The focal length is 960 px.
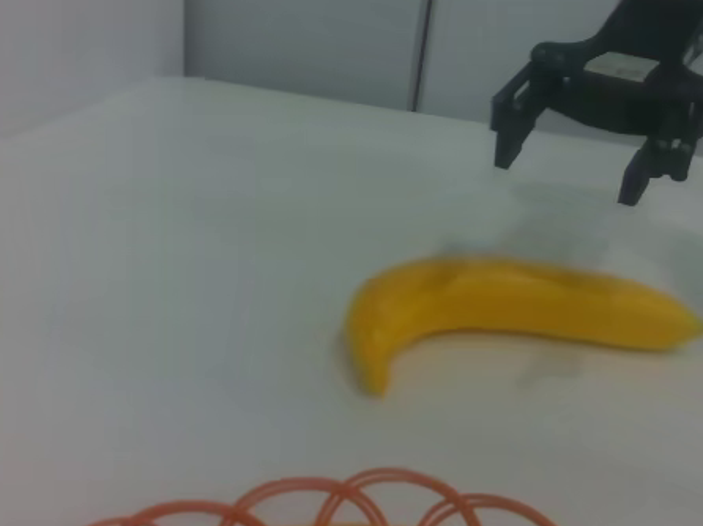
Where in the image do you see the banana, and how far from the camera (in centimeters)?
[513,309], 49.6 centimeters

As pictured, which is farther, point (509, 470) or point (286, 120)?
point (286, 120)

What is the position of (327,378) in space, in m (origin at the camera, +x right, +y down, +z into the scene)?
(-0.011, 0.054, 0.443)

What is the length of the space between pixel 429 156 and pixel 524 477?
420 millimetres

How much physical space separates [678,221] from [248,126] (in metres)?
0.347

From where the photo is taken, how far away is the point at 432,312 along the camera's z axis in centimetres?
48.4

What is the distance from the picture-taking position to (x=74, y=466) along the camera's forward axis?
0.365 meters

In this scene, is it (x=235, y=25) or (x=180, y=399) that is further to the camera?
(x=235, y=25)

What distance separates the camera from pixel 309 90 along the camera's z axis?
0.960 meters

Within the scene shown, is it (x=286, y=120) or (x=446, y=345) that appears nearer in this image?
(x=446, y=345)

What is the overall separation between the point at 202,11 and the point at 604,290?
23.62 inches

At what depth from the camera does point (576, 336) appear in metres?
0.503

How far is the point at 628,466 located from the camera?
40.4 cm

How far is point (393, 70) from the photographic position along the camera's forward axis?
3.055 feet

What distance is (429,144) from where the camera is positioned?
0.805 metres

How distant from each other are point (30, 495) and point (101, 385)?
0.078 meters

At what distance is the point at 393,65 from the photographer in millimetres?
929

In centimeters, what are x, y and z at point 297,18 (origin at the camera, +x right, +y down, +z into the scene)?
(-5.3, -24.0, 93.6)
